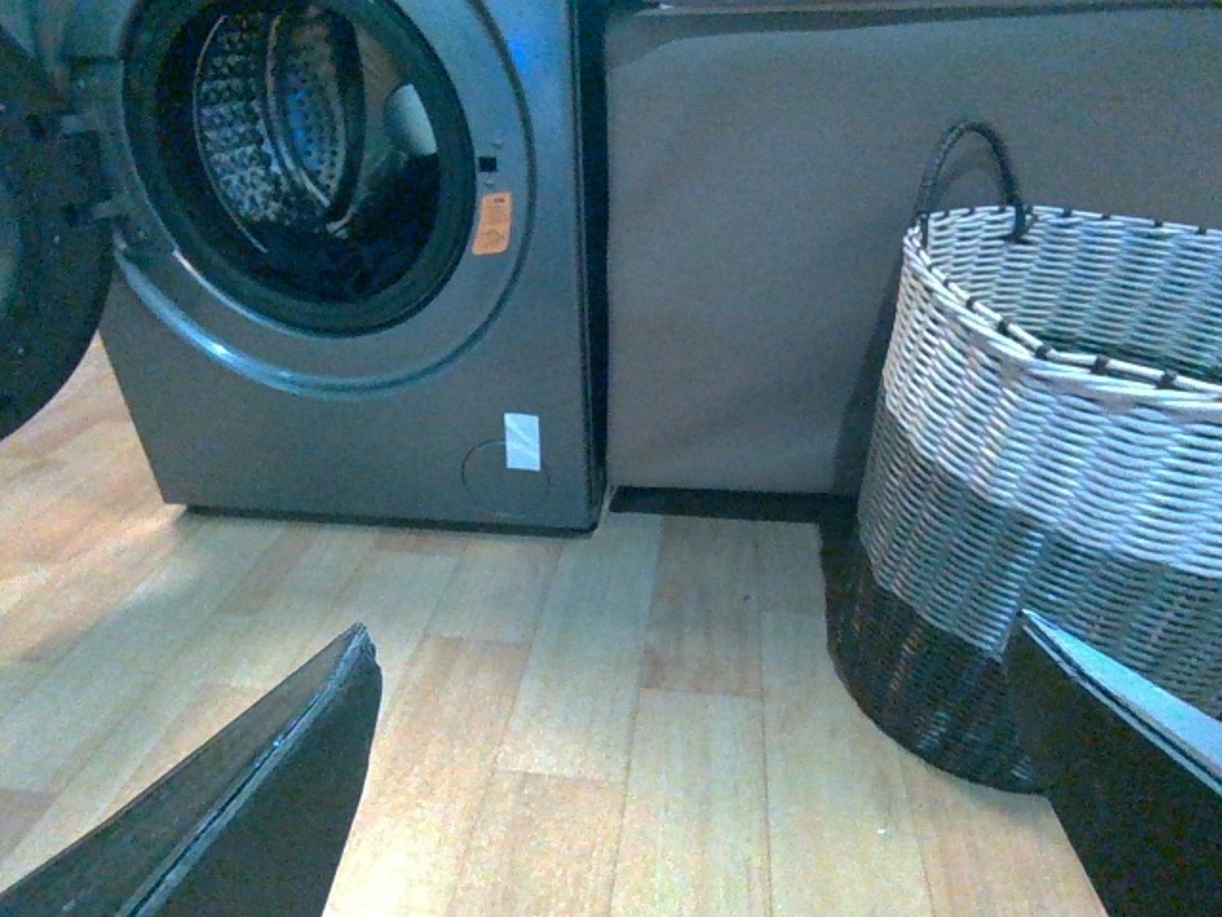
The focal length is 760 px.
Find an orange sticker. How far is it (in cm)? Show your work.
Position in the image: (493, 230)
Edges: (492, 193), (492, 253)
Apparent span = 253 - 193 = 60 px
True span ≈ 6.0 cm
Depth = focal length * true span / apparent span = 760 * 6.0 / 60 = 76.0 cm
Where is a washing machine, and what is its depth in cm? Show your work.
Position in the image: (281, 333)
Edges: (119, 265), (602, 265)
Apparent span = 602 - 119 = 483 px
True span ≈ 55.4 cm
Depth = focal length * true span / apparent span = 760 * 55.4 / 483 = 87.2 cm
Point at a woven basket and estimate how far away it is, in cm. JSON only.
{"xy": [1045, 469], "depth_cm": 51.8}
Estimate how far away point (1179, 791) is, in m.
0.073
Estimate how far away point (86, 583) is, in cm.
93.4
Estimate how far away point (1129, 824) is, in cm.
7.9
